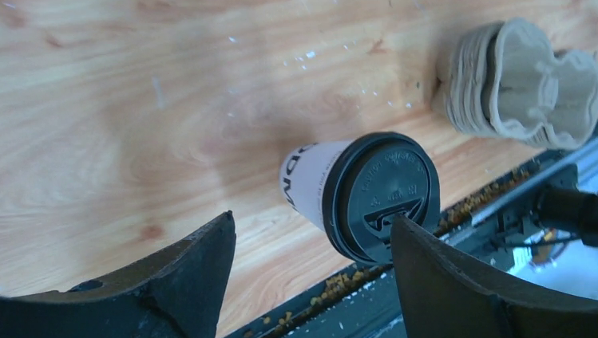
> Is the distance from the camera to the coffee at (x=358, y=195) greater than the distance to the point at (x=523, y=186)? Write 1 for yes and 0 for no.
0
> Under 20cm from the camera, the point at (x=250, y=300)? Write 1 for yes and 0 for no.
0
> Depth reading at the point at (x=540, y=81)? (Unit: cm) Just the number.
33.7
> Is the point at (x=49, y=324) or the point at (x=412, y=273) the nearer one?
point at (x=49, y=324)
